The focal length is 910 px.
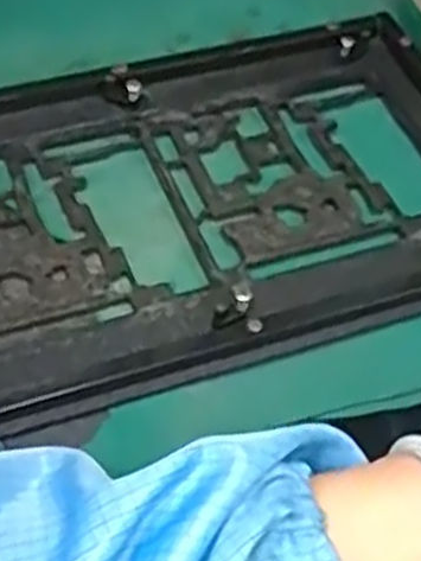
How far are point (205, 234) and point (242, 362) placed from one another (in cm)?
7.9

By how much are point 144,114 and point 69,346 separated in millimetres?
157

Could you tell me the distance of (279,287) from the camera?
441 millimetres

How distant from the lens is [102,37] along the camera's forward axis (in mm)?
545

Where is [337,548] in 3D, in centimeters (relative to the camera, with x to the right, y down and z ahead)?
(4.0, 8.4, 28.4)

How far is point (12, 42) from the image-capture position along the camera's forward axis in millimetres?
546

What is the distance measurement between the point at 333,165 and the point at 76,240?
14.7cm

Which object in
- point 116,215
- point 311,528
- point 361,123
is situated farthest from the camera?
point 361,123

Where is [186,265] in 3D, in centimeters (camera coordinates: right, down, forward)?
(-1.2, -0.7, 44.6)

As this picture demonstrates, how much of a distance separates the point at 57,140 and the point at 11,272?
9.1cm

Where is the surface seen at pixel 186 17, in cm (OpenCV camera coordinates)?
(-1.5, -16.0, 56.6)

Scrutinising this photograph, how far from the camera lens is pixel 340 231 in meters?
0.469

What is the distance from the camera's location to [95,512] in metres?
0.271

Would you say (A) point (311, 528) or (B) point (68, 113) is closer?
(A) point (311, 528)

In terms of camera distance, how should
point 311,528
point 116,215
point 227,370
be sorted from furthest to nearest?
point 116,215
point 227,370
point 311,528

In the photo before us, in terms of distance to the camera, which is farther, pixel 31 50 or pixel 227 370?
pixel 31 50

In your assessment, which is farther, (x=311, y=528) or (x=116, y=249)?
(x=116, y=249)

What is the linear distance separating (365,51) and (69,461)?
1.090 ft

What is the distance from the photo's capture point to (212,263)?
44.9cm

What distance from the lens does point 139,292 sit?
431mm

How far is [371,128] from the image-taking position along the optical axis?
0.523 meters

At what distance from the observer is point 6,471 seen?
31.2 cm

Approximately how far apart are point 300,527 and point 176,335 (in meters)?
0.149
